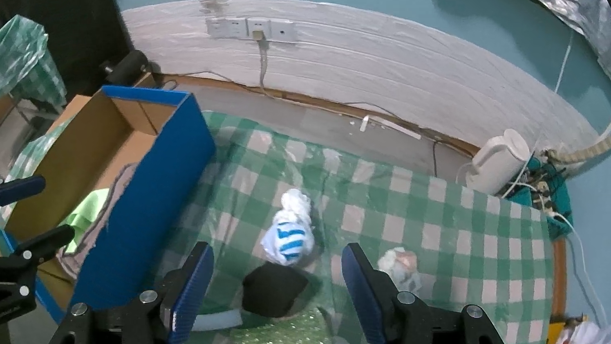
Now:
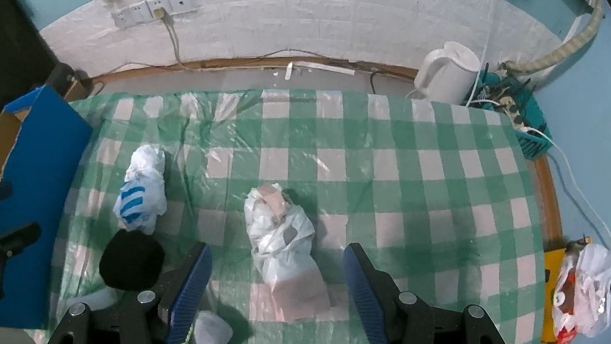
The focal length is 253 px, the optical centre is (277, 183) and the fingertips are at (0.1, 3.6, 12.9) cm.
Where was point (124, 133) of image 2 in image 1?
[261, 166]
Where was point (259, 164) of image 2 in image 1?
[383, 227]
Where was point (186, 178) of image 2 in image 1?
[325, 226]
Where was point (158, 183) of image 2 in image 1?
[311, 228]
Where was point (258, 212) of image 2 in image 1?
[396, 268]
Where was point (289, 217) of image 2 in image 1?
[413, 275]
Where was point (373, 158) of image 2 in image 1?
[457, 236]
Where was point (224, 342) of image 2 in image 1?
out of view
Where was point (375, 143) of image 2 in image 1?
[460, 225]
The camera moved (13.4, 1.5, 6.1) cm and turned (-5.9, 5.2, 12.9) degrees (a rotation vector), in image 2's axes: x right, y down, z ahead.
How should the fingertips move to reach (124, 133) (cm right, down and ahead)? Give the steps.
Match in image 1: (261, 166)
Lens distortion: too large to triangulate
Depth ≈ 27.6 cm
Right of the camera ≈ -19.5 cm
Down from the camera ≈ -6.4 cm
From the fingertips = (right, down, depth) − fingertips = (-19.5, -6.4, 27.6) − (0.1, 3.6, 12.9) = (-19.6, -10.0, 14.7) cm
Is that point where the fingertips would close? no
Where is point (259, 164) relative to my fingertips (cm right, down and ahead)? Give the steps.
Match in image 1: (383, 227)
Lens distortion: too large to triangulate
Depth ≈ 25.8 cm
Right of the camera = (x − centre x) × depth ÷ focal length = (259 − 277) × 25.8 ÷ 253 = -1.8 cm
Down from the camera = (y − centre y) × depth ÷ focal length = (164 − 183) × 25.8 ÷ 253 = -1.9 cm
From the fingertips = (right, down, depth) − fingertips = (-1.8, -1.9, 25.8) − (0.1, 3.6, 12.9) = (-1.9, -5.5, 12.9) cm
Is that point where the fingertips would close? no
